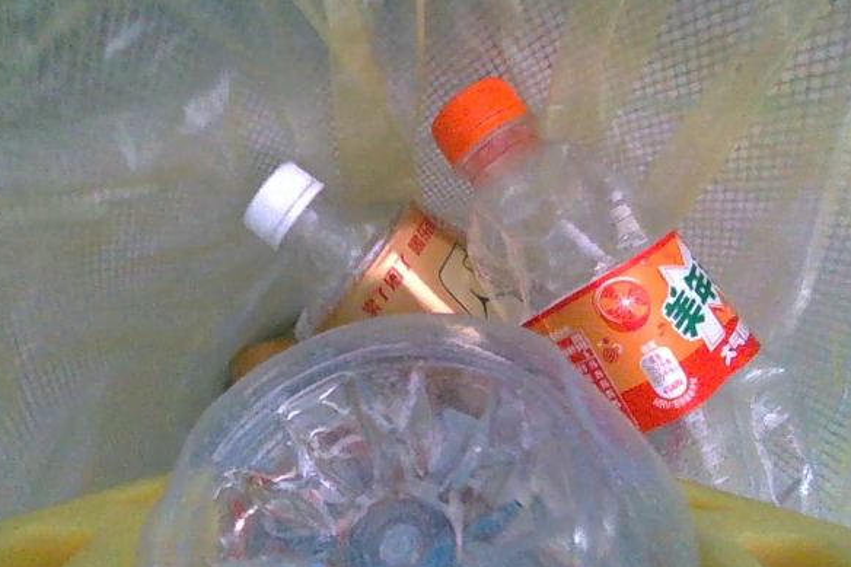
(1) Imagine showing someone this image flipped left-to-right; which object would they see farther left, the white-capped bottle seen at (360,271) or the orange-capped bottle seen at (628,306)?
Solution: The orange-capped bottle.
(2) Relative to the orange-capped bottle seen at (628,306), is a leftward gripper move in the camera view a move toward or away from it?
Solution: Away from.
